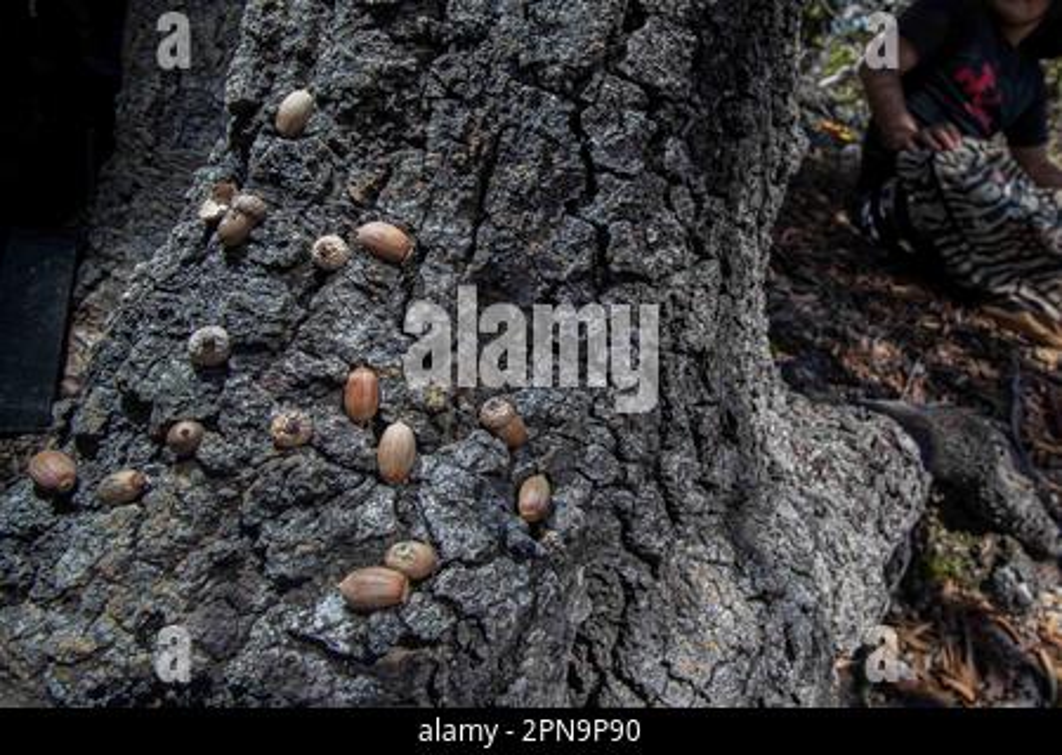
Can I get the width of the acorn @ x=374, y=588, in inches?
0.8 in or so.
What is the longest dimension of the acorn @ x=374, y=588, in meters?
It's about 0.031 m long.
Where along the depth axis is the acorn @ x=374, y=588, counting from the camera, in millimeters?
The camera is 658 mm from the acorn @ x=374, y=588.
